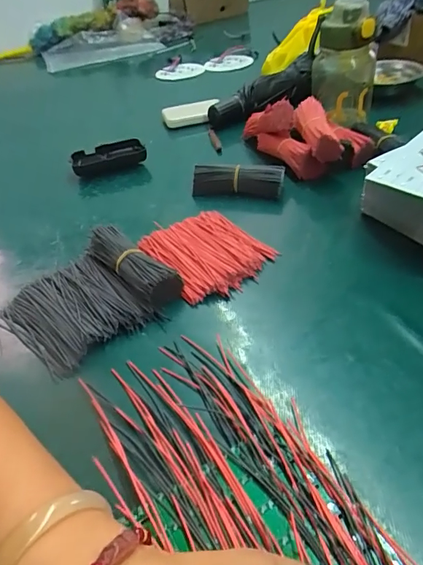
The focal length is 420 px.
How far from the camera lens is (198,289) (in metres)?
0.399

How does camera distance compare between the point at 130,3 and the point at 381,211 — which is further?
the point at 130,3

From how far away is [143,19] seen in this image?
116.7 centimetres

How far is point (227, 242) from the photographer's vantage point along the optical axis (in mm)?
447

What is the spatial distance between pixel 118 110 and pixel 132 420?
96.5 centimetres

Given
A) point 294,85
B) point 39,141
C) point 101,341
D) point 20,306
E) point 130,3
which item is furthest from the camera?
point 39,141

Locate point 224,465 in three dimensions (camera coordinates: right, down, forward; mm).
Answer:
(9, 118, 272)

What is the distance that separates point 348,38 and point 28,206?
1210 mm

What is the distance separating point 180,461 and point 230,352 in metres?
0.098

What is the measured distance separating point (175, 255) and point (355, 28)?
37.2 centimetres

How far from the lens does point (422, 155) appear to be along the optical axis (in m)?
0.423

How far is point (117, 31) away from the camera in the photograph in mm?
1160

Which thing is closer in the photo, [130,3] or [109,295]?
[109,295]

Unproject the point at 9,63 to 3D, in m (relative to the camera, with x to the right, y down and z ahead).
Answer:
(-0.562, -0.611, 1.177)

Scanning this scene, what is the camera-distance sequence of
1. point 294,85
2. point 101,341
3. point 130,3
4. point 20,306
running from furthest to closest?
point 130,3, point 294,85, point 20,306, point 101,341

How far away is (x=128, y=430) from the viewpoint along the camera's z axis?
0.989ft

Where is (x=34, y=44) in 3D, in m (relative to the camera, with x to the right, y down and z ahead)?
(-0.517, -0.697, 1.235)

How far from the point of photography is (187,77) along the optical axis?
3.025ft

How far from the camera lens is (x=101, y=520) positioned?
189 millimetres

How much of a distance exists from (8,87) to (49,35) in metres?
0.198

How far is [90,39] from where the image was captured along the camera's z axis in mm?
1149

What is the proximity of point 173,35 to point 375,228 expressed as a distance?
3.101 ft

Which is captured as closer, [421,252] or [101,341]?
[101,341]
